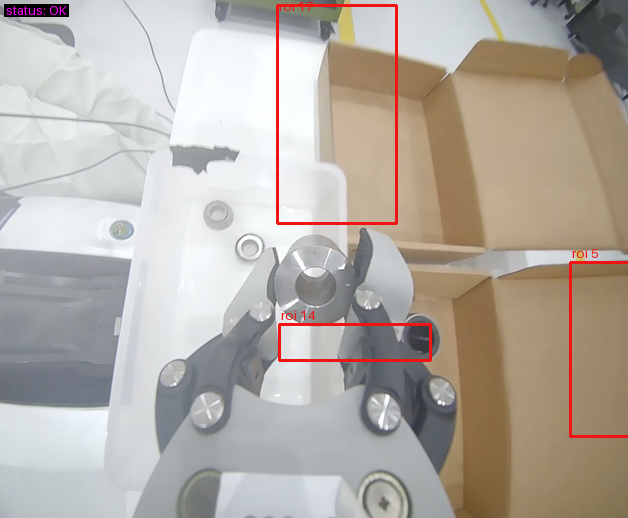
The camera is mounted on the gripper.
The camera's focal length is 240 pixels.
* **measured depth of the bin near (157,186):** 227 millimeters
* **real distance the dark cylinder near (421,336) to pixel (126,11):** 1904 millimeters
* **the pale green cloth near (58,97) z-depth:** 452 millimeters
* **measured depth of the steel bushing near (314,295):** 112 millimeters
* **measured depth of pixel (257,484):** 45 millimeters
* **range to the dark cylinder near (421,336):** 257 millimeters
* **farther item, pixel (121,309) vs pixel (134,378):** pixel (121,309)
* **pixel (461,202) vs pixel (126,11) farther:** pixel (126,11)
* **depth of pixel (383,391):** 60 millimeters
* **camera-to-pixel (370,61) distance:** 356 millimeters
